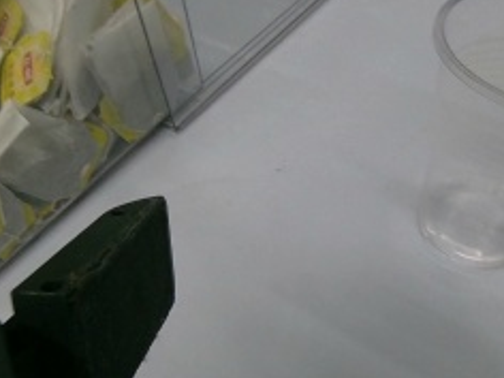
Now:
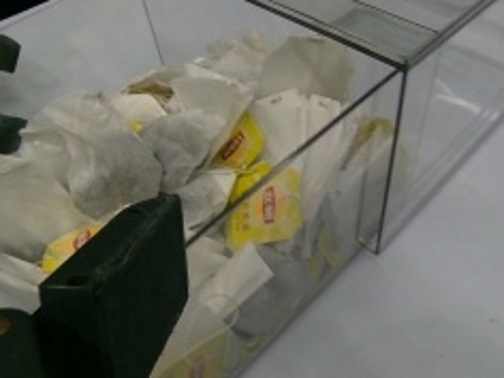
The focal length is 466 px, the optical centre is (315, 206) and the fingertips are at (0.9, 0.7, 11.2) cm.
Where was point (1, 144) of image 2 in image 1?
out of view
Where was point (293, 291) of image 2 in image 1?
[78, 156]
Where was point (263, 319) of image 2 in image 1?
[45, 181]
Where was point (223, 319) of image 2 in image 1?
out of view
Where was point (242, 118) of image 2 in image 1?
out of view
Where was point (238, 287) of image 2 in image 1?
out of view
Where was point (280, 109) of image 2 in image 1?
out of view
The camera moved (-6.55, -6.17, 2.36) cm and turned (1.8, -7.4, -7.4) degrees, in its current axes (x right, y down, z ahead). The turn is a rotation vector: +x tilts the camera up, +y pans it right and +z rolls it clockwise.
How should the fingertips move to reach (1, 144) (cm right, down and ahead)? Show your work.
Match in image 1: out of view, so can't triangulate
Depth by eye ~ 24.8 cm
Right of the camera ~ -16.9 cm
Down from the camera ~ -3.4 cm
Offset = (right, down, depth) - fingertips = (-16.9, -3.4, 24.8) - (0.9, 0.7, 11.2) = (-17.8, -4.1, 13.6) cm
Would closing now pinch that exact spot? no
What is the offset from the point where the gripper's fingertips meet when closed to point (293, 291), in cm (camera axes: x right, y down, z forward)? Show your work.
Match in image 1: (78, 156)
Lens distortion: small
Without the rotation = (78, 156) rotated by (-1.8, 7.4, 7.4) degrees = (157, 148)
Parallax in y = 148 - 291 = -143 px
Pixels from centre = 148 - 206 = -58 px
Depth = (focal length * move down - pixels from centre * move ahead) / parallax = (466 * (-6.17) - (-58) * 2.36) / (-143) = (-2875.22 - (-136.88)) / (-143) = -2738.34 / (-143) = 19.1 cm
Right of the camera = (x - centre x) * depth / focal length = (293 - 315) * 19.1 / 466 = -0.9 cm
Down from the camera = (y - centre y) * depth / focal length = (291 - 206) * 19.1 / 466 = 3.5 cm
Offset = (right, down, depth) - fingertips = (-0.9, 3.5, 19.1) - (0.9, 0.7, 11.2) = (-1.8, 2.8, 7.9) cm
Would closing now pinch that exact spot? no
